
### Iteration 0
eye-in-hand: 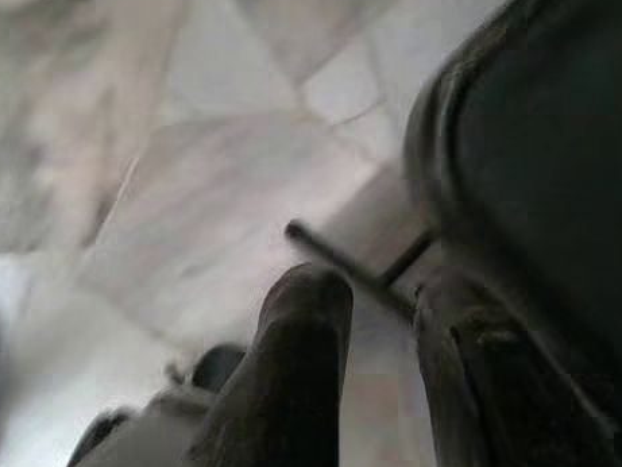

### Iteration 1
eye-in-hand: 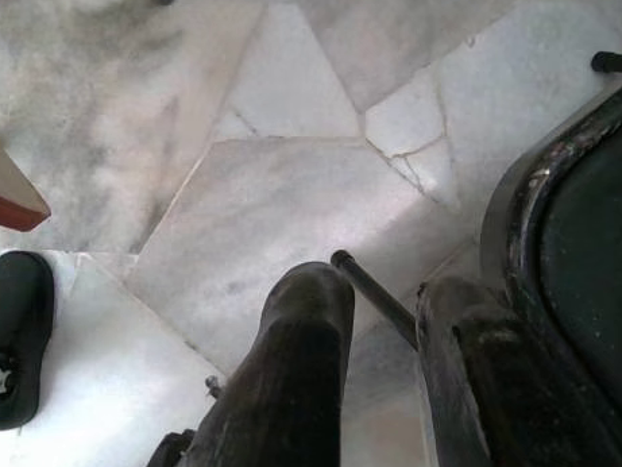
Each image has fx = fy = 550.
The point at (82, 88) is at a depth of 66 cm.
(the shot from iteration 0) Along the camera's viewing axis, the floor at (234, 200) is 66 cm out.
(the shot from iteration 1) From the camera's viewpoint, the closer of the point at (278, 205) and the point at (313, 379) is the point at (313, 379).
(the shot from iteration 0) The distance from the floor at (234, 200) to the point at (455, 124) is 43 cm.
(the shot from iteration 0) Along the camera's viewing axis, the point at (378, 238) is 66 cm out.
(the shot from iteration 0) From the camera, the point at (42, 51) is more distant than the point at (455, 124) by 40 cm.
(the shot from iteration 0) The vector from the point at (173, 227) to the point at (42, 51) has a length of 25 cm.
